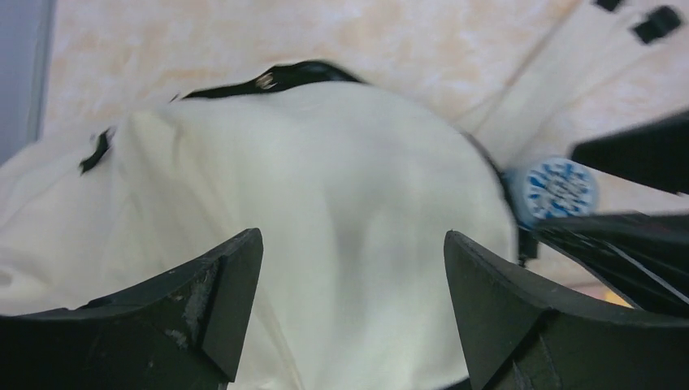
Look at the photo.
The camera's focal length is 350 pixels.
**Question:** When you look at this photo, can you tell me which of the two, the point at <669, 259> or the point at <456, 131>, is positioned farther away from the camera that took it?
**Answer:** The point at <456, 131>, it's more distant.

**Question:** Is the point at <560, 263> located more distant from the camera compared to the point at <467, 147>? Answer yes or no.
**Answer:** Yes

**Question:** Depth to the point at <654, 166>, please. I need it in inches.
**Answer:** 7.9in or so.

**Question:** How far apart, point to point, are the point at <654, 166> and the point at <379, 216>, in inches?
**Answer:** Around 6.3in, point to point.

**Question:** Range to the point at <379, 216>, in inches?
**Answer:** Maybe 8.5in.

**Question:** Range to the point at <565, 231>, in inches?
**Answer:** Estimated at 6.9in.

